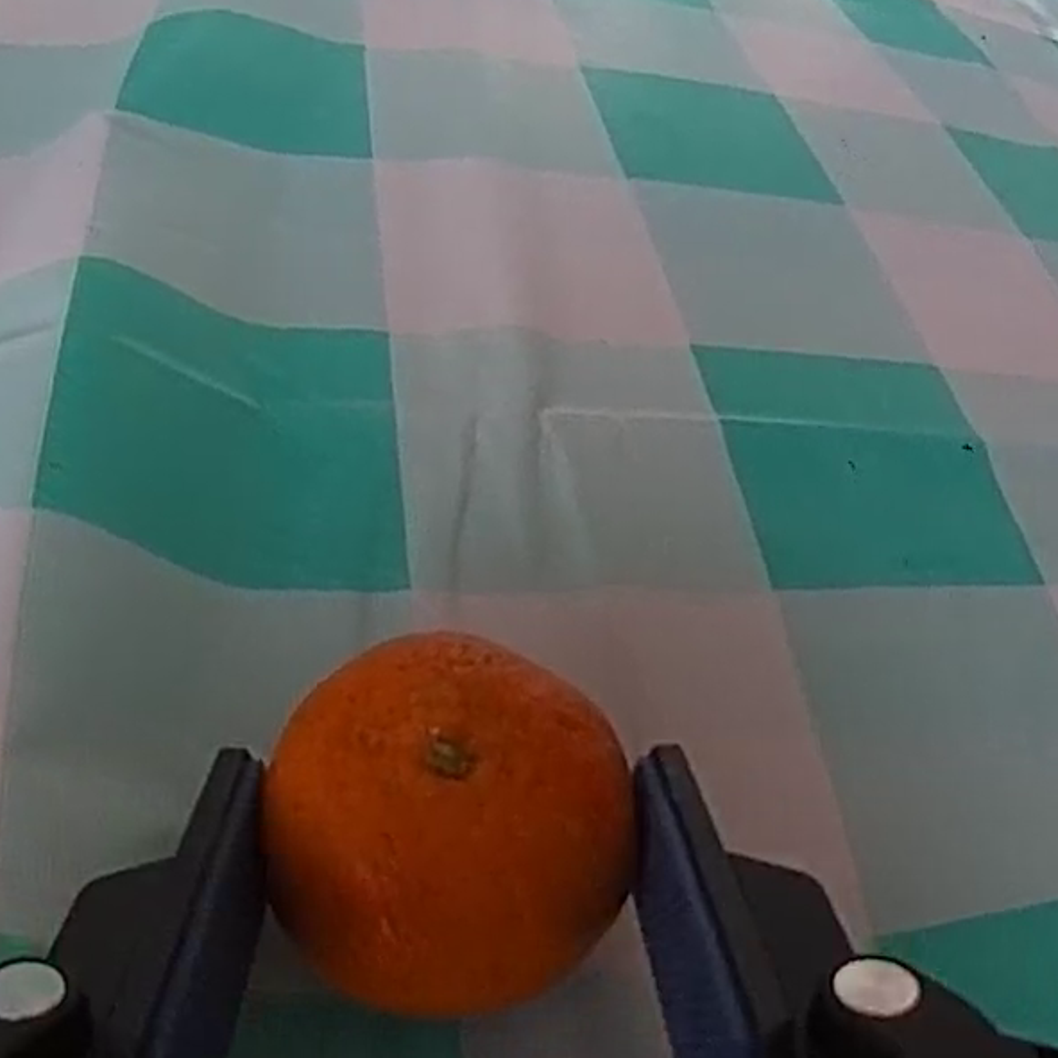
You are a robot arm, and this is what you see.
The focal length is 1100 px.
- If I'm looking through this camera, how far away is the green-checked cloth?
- 0.220 m
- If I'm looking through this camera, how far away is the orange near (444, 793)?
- 0.102 m
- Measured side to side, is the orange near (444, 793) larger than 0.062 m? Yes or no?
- no
